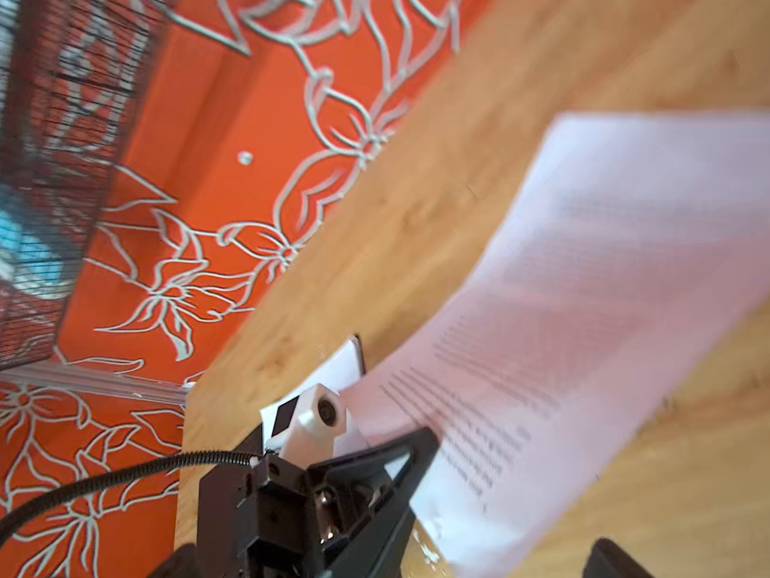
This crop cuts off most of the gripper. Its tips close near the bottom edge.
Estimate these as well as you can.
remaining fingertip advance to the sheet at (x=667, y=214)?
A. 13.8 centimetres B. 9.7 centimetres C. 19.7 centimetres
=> C.
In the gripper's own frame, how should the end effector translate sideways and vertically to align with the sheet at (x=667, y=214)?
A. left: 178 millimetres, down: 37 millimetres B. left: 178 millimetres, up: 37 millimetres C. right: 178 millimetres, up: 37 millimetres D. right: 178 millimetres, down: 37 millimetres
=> C.
